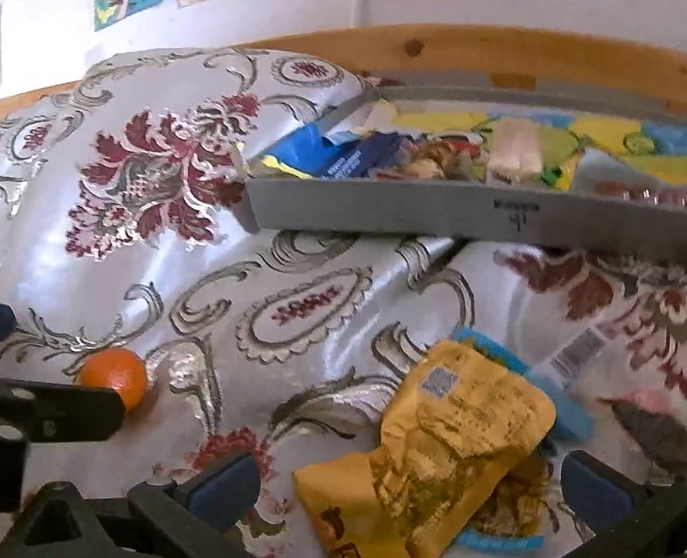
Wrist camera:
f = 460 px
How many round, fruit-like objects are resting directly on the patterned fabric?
There is one round, fruit-like object resting on the fabric.
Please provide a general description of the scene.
A shiny, pale fabric with red floral and paisley patterns covers the surface, with a crumpled yellow packet and a round orange object lying on it. Behind them is a shallow grey box containing assorted packaged items, with a wooden edge and a pale wall in the background. Dark gripper parts are visible along the lower and left edges of the photo.
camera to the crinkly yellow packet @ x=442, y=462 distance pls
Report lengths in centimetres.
15.6cm
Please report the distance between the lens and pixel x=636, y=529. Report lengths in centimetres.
5.8cm
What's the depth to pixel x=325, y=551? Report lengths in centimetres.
14.8cm
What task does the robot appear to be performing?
The robot appears to be picking up a packet, possibly to place it in the open box.
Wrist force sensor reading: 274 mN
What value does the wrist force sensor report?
The wrist force sensor reports 274 mN.
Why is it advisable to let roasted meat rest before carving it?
Resting roasted meat helps it retain its juices when it is carved.
